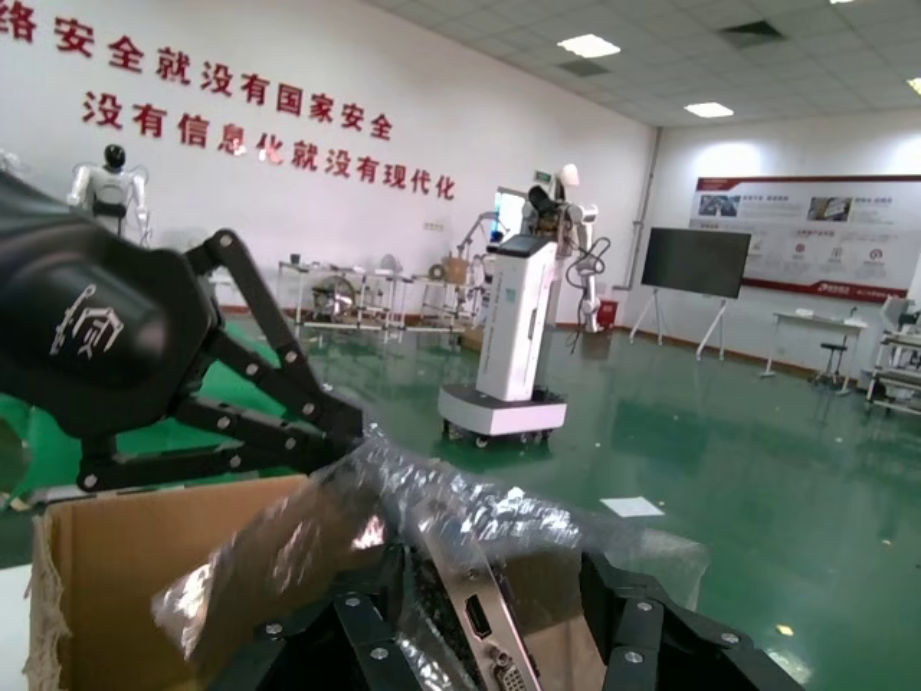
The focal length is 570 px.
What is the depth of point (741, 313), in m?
6.926
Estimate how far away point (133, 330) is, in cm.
19.2
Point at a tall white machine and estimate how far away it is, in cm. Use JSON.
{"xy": [510, 403], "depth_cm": 316.0}
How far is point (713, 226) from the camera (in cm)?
719.1
